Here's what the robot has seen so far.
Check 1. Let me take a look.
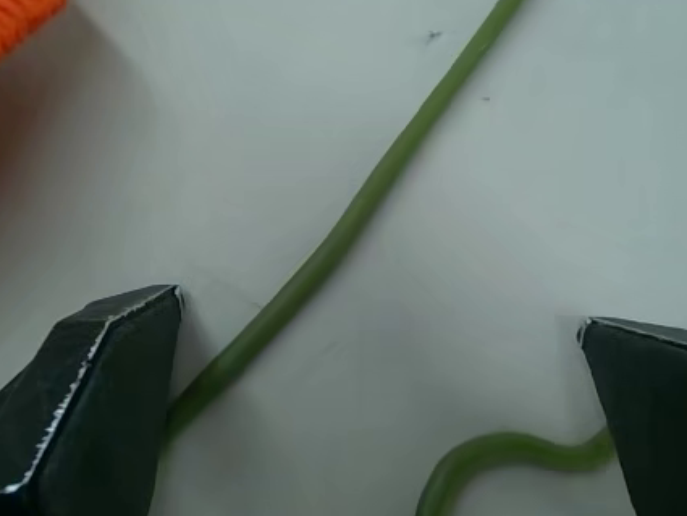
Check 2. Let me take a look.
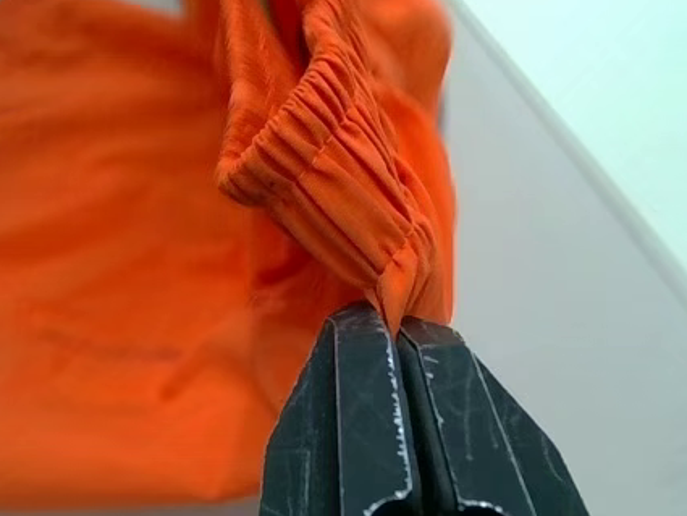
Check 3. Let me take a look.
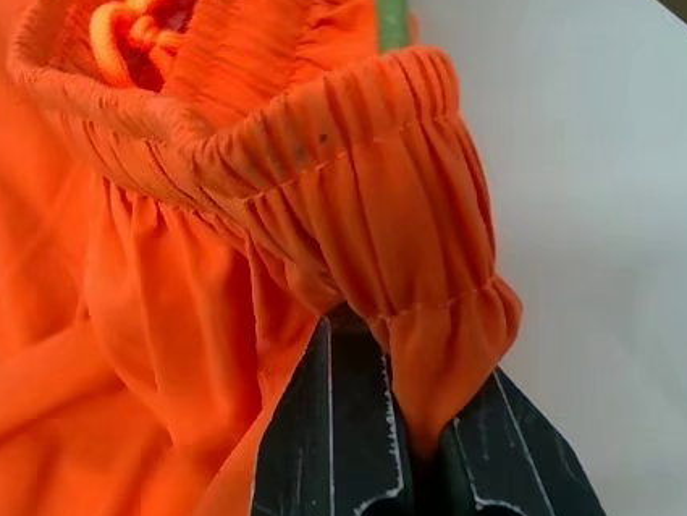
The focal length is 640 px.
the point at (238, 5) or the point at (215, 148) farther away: The point at (238, 5)
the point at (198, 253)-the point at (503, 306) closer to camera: The point at (503, 306)
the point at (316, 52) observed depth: 4.5 in
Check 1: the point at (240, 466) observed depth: 3.7 in
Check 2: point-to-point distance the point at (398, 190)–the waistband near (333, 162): 0.4 in
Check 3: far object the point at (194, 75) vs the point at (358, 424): The point at (194, 75)
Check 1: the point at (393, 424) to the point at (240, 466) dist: 1.0 in
